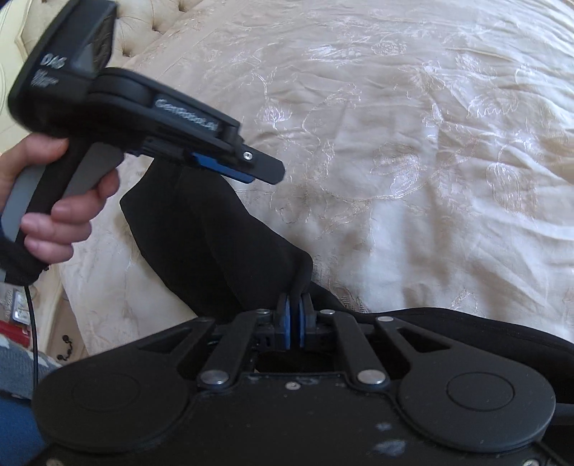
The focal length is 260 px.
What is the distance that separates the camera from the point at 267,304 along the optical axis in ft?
0.57

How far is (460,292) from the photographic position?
0.16m

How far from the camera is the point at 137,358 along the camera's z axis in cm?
5.6

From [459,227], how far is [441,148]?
79mm

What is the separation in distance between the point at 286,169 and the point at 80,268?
0.44 metres

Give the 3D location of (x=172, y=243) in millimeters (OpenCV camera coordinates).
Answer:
(-136, 11, 277)

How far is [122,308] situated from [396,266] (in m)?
0.33

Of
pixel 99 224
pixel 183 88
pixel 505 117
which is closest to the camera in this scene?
pixel 505 117

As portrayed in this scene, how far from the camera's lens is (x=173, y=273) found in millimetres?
264

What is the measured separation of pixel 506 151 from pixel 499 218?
0.239ft

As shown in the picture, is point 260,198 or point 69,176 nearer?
point 69,176

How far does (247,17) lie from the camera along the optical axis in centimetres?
57.0

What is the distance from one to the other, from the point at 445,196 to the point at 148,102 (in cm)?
21.3

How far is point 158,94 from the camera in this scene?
105 millimetres

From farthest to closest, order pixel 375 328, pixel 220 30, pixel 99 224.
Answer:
pixel 220 30
pixel 99 224
pixel 375 328

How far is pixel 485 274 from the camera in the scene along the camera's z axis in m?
0.15

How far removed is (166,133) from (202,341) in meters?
0.10

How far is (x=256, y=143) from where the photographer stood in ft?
0.99

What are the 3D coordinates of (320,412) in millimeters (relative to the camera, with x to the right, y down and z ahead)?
(5, 36, 45)

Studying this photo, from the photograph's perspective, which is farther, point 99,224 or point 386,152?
point 99,224

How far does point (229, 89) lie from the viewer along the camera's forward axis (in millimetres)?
399

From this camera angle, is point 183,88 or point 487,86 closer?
point 487,86

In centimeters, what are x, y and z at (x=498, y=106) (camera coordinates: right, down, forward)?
(21.2, -13.3, 19.3)
